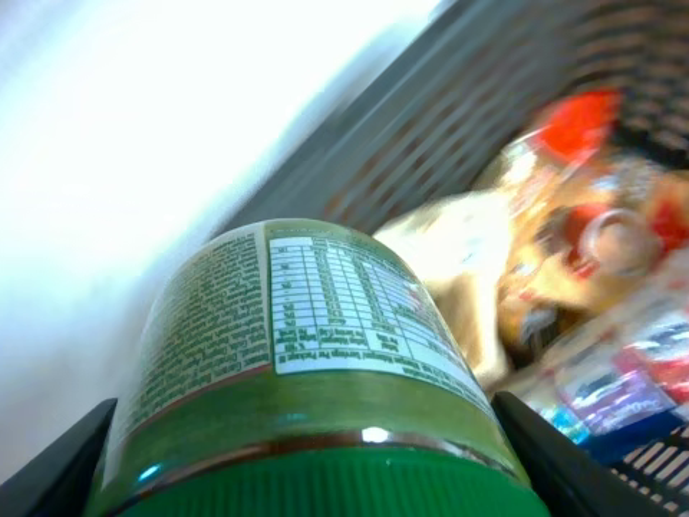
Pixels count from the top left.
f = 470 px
Seen from the camera, the spot at pixel (6,230) lies at a depth of 14.4 in.
Looking through the camera, the spot at pixel (485,162) is about 15.9 in away.
In terms of distance to the camera, between the spot at pixel (253,217) and the spot at pixel (13,187) the larger belongs to the spot at pixel (13,187).
When the spot at pixel (267,112) and the spot at pixel (544,94) are compared by distance to the camera, the closer is the spot at pixel (544,94).
The range from the camera to the spot at pixel (129,187) is 16.4 in.
The segment joining the spot at pixel (267,112) and the spot at pixel (13,187) has a length of 9.1 in.
